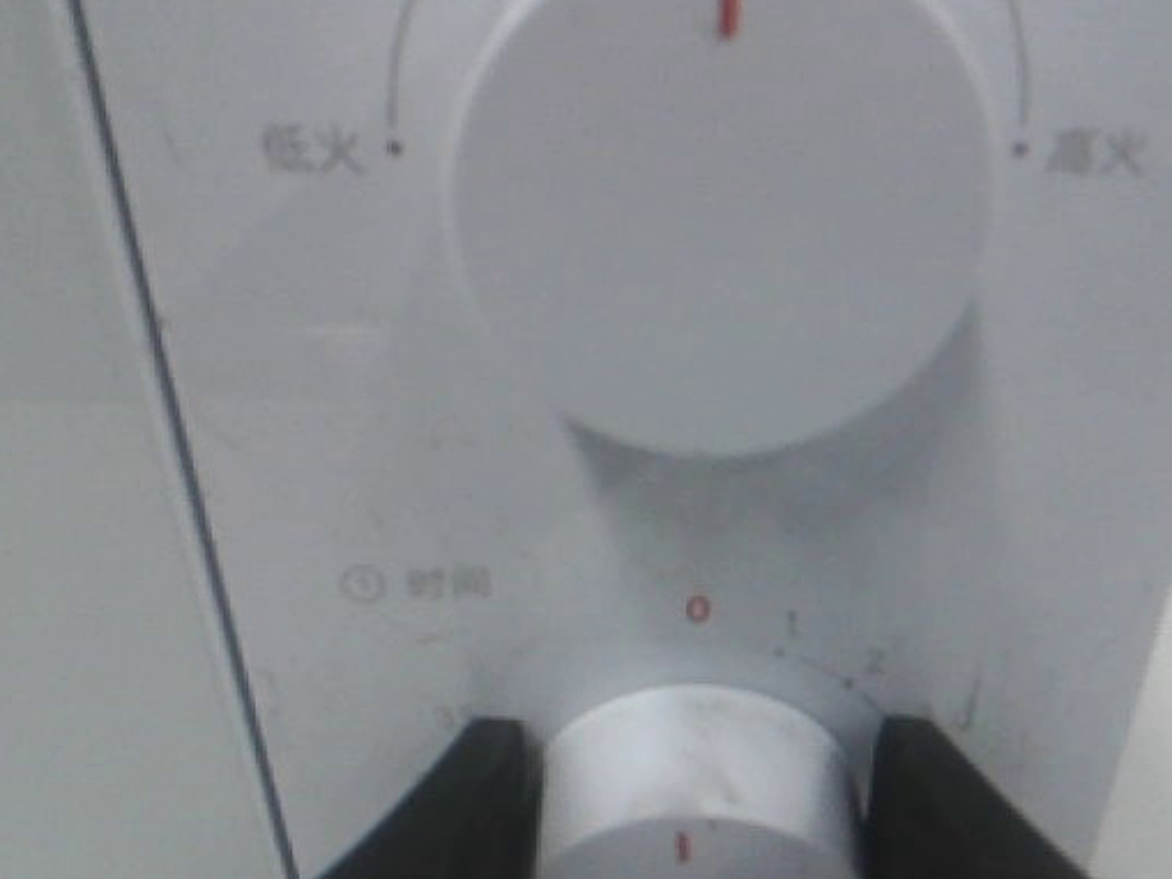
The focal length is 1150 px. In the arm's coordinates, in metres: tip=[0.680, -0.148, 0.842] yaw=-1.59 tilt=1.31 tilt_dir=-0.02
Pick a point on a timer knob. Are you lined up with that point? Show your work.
Timer knob: at (689, 875)
Going straight down, the gripper lands at: (695, 799)
Error right in the picture ~ -0.001 m
Error up in the picture ~ -0.012 m
Picture right, in the arm's axes = (cos(yaw), sin(yaw)) = (cos(-1.59), sin(-1.59)) = (-0.019, -1.000)
Picture up, in the arm's axes = (-sin(yaw), cos(yaw)) = (1.000, -0.019)
Move = error right * picture right + error up * picture up = -0.001 * (-0.019, -1.000) + (-0.012) * (1.000, -0.019) = (-0.012, 0.001) m
Goal = tip + move = (0.680, -0.148) + (-0.012, 0.001) = (0.668, -0.147) m
Distance to move = sqrt((-0.012)**2 + 0.001**2) = 0.012 m
Lined up (within 0.02 m)? 0.012 < 0.02, so yes
